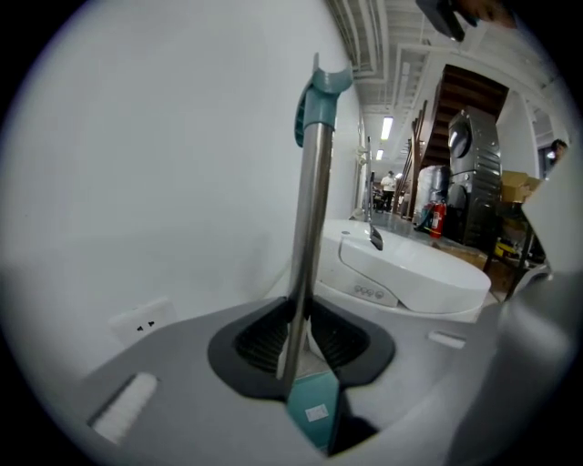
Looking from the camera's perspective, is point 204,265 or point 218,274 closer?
point 204,265

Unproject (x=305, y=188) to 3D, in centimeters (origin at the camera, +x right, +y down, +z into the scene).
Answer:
(0.7, -2.5, 8.1)

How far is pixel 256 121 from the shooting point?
183 mm

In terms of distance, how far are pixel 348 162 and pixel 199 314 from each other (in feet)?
4.422

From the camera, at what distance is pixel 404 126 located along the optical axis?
2.368 meters

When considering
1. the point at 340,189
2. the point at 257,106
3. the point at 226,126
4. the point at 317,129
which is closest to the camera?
the point at 317,129

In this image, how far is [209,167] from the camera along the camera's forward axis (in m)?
0.141

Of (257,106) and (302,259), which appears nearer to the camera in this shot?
(302,259)

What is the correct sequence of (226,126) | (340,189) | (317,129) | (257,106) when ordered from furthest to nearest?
(340,189), (257,106), (226,126), (317,129)

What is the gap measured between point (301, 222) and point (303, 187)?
2.2cm

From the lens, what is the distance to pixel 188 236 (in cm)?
13.5

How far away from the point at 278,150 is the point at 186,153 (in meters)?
0.174

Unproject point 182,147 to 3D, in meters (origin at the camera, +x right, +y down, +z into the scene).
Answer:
(-0.117, -0.087, 0.108)

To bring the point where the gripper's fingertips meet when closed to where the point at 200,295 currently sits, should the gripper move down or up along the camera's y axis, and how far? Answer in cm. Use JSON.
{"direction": "down", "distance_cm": 3.6}

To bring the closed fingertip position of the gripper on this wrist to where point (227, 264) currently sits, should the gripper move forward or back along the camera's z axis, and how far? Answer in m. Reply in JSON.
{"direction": "forward", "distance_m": 0.083}

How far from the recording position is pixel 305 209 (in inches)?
3.26

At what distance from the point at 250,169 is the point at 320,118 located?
0.511ft

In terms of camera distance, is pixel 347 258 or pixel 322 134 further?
pixel 347 258

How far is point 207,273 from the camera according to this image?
16.4 centimetres

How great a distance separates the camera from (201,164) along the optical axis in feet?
0.435

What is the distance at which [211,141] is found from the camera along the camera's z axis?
13.4 centimetres

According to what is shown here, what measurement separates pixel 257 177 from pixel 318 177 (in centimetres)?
16.6

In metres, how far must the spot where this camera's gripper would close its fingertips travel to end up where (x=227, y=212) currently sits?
0.144

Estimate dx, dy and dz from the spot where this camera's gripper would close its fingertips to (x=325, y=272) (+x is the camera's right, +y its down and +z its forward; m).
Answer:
(0.071, 0.051, 0.211)

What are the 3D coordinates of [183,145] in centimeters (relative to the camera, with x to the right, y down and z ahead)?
(-11.6, -9.0, 10.8)

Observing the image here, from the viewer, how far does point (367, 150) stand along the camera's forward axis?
138.1 centimetres

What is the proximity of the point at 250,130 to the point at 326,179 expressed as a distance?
18.1 cm
